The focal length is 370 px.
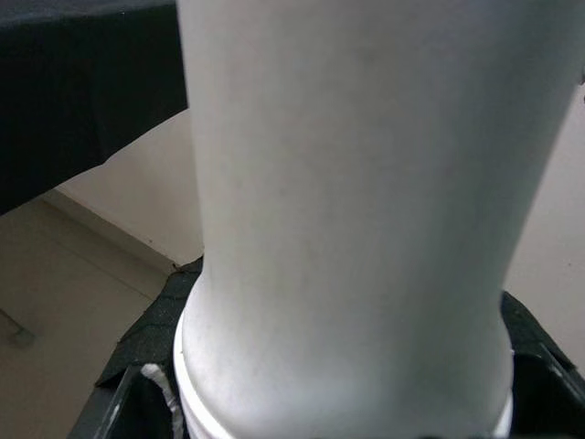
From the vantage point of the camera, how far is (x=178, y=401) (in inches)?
2.47

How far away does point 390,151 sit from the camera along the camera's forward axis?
0.154ft

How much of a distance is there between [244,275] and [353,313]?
0.018 metres

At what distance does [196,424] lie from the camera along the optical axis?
0.058 m

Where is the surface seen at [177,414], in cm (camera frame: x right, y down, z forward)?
(-2.0, 3.3, 6.3)

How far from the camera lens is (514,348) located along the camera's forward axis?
0.068 metres

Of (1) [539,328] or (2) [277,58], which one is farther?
(1) [539,328]

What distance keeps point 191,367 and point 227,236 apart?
2.3 cm

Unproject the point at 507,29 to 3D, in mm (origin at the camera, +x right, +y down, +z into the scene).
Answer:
(24, -21, 42)

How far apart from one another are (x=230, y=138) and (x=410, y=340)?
0.135 feet

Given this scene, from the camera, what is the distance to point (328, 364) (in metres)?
0.059

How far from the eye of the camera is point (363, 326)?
0.056 m

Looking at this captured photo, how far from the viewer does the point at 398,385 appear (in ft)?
0.198

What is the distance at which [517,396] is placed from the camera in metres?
0.069

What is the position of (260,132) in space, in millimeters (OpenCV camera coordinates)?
(-5, -12, 49)

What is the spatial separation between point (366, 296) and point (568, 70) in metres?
0.040

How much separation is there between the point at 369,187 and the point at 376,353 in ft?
0.089

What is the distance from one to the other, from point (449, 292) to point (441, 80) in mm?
31

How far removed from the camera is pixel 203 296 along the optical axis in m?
0.064

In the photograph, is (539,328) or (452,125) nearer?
(452,125)
